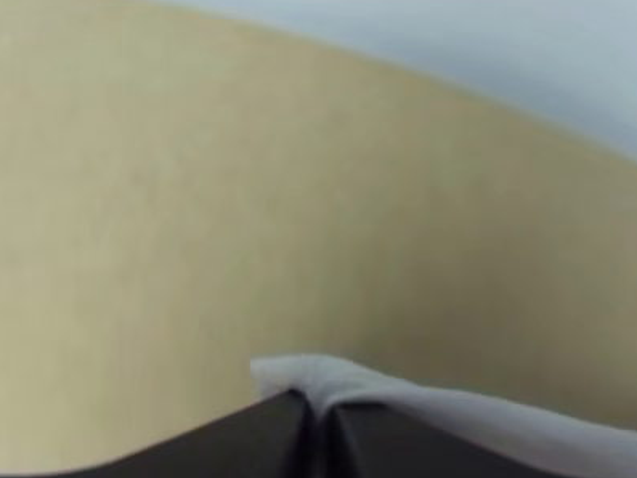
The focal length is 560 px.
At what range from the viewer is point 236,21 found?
1.026 feet

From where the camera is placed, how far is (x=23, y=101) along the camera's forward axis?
233mm

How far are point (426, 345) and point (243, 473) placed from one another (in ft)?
0.573

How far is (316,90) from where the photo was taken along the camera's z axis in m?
0.295

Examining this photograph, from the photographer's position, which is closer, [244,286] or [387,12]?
[244,286]

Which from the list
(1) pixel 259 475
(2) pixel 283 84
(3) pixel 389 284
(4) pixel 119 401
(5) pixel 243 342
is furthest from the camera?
(2) pixel 283 84

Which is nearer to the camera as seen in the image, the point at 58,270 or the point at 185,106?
the point at 58,270

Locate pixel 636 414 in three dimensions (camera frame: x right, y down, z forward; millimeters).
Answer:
(160, 87, 236)

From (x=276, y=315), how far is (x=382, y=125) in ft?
0.437

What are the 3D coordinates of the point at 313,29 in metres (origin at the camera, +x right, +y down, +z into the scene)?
(-0.003, -0.131, 0.331)

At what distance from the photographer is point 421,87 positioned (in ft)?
1.074

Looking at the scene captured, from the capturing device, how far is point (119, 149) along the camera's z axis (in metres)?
0.234

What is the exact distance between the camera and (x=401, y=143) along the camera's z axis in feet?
0.956

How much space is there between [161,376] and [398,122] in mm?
189

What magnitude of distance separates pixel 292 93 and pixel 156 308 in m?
0.144

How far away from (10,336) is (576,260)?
27.6cm

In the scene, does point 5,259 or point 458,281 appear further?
point 458,281

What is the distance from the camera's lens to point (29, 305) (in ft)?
0.600

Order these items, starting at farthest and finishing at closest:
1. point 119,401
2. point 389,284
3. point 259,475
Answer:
point 389,284
point 119,401
point 259,475

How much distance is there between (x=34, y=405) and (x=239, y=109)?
170 millimetres

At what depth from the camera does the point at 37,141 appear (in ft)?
0.733

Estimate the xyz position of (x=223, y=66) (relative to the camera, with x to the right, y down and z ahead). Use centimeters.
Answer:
(-5.0, -9.3, 28.5)

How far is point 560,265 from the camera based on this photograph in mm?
278
